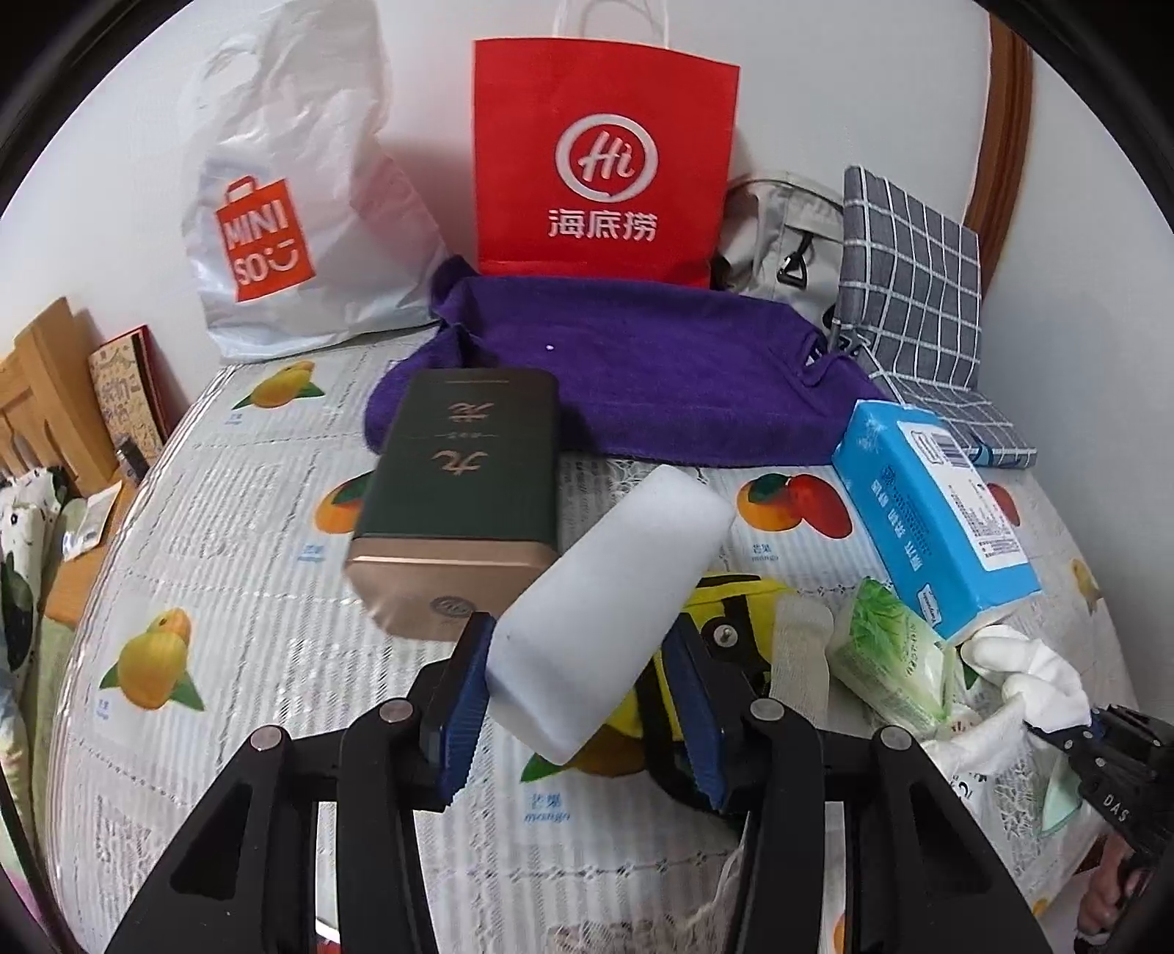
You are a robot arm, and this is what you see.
### How much is the width of the white foam sponge block at 572,643?
0.033 m

### For the white foam sponge block at 572,643 and the red paper bag at 601,147, whose distance to the camera is larger?
The red paper bag

### Judging from the image, how far is the purple towel at 666,372 from the white foam sponge block at 572,643?
0.284 m

